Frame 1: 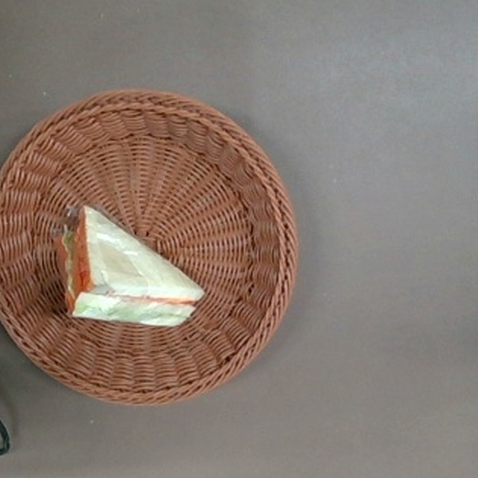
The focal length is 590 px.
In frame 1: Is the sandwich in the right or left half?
Left.
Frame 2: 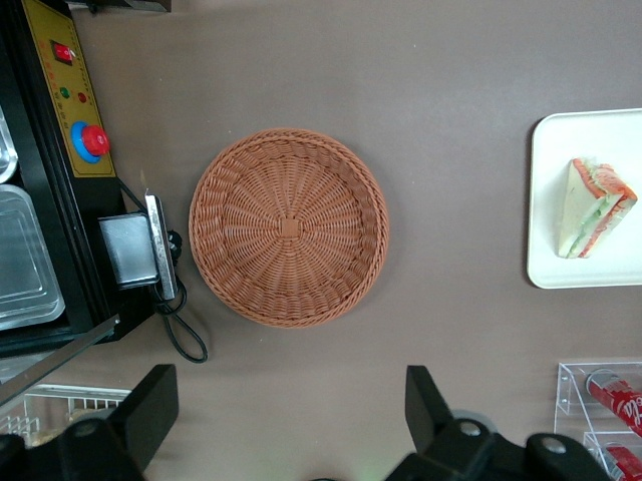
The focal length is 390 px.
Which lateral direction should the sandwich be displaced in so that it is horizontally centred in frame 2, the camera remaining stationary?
Left.
